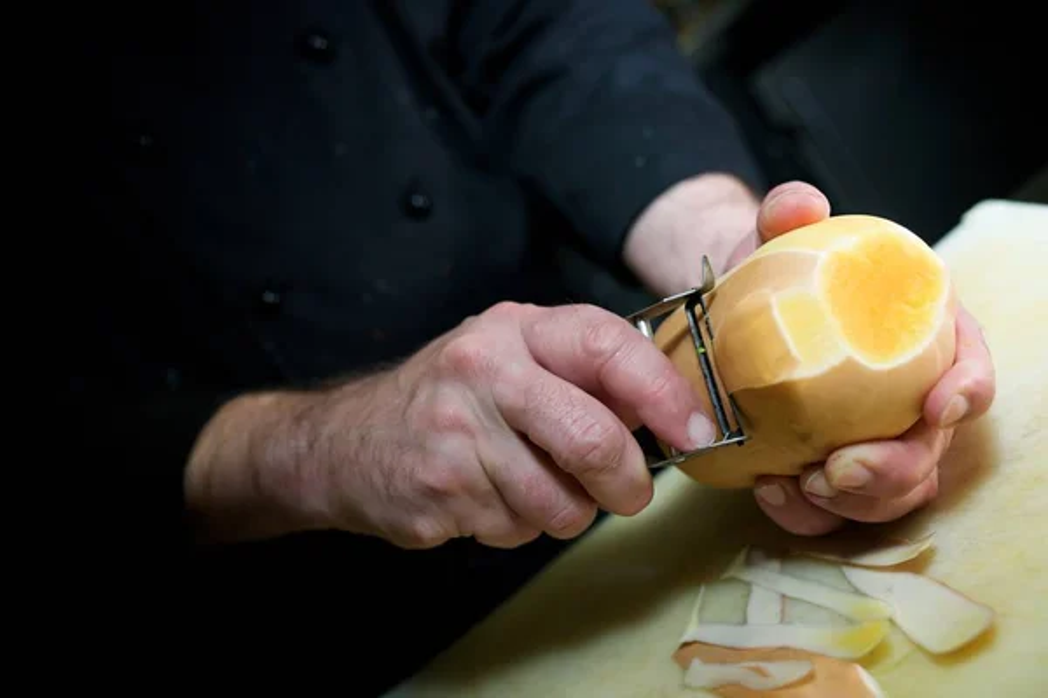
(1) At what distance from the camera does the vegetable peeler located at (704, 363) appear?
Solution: 526 mm
